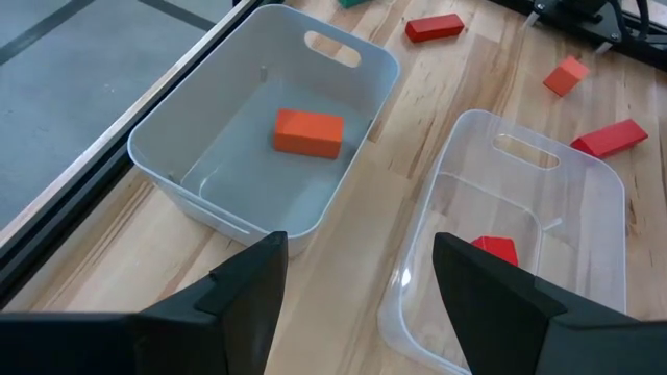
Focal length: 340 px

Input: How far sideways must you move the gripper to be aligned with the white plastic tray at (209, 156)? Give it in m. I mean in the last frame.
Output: Just about 0.128 metres to the left.
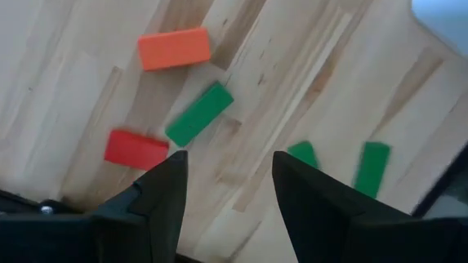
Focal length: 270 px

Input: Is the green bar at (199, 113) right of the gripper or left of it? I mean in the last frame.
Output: Left for the green bar at (199, 113).
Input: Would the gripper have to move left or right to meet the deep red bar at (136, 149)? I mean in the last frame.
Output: Should be left.
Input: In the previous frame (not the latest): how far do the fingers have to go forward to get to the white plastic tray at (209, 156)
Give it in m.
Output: Around 0.205 metres to go.
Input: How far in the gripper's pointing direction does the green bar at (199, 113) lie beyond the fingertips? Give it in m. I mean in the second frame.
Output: 0.157 metres.
